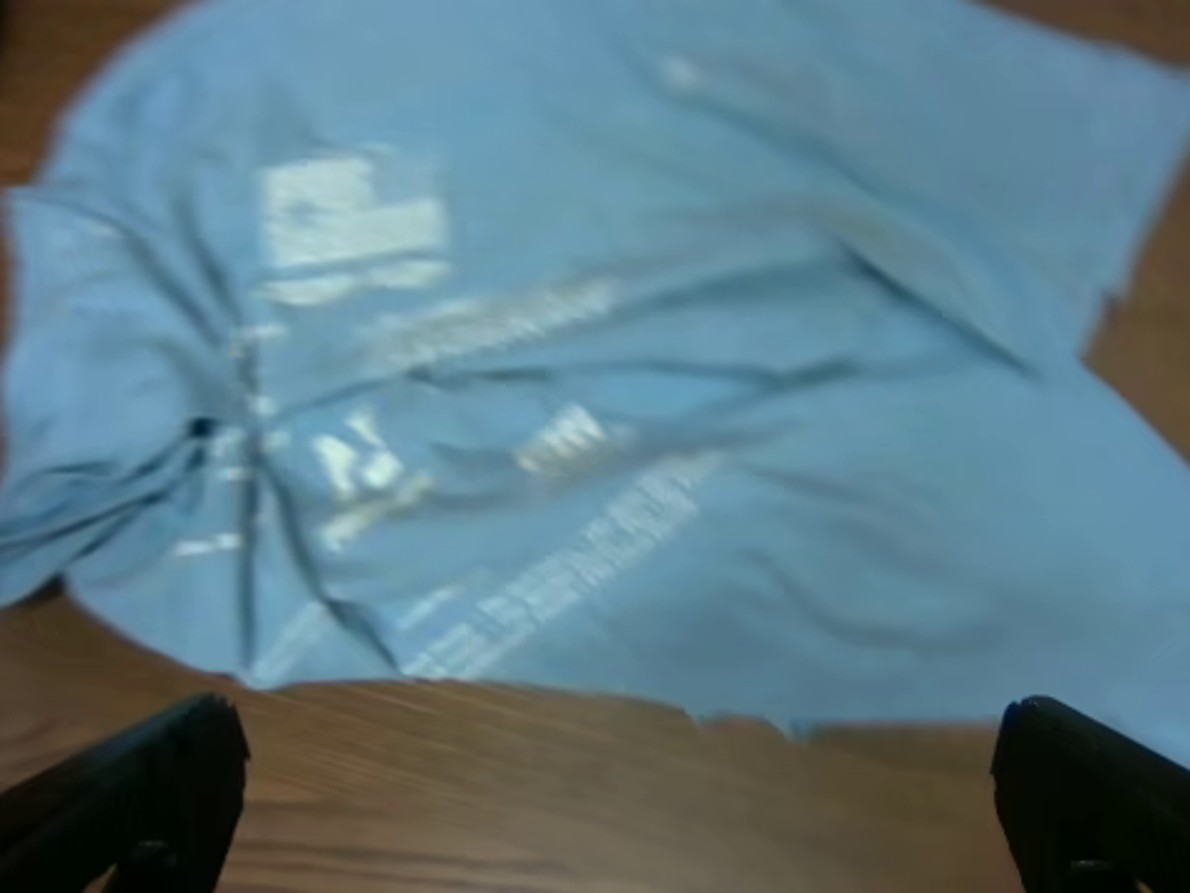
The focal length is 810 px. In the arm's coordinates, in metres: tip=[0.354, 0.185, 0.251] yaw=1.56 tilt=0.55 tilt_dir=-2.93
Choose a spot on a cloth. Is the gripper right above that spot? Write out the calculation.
Cloth: at (544, 380)
Going straight down, the gripper lands at: (699, 585)
Gap right in the image ≈ -0.071 m
Gap up in the image ≈ 0.092 m
Image right, in the arm's axes = (cos(yaw), sin(yaw)) = (cos(1.56), sin(1.56)) = (0.011, 1.000)
Image up, in the arm's axes = (-sin(yaw), cos(yaw)) = (-1.000, 0.011)
Move = gap right × image right + gap up × image up = -0.071 × (0.011, 1.000) + 0.092 × (-1.000, 0.011) = (-0.093, -0.070) m
Target = tip + move = (0.354, 0.185) + (-0.093, -0.070) = (0.261, 0.115) m
Length of the move = √((-0.093)² + (-0.070)²) = 0.116 m
Lined up (within 0.02 m)? 0.116 ≥ 0.02, so no
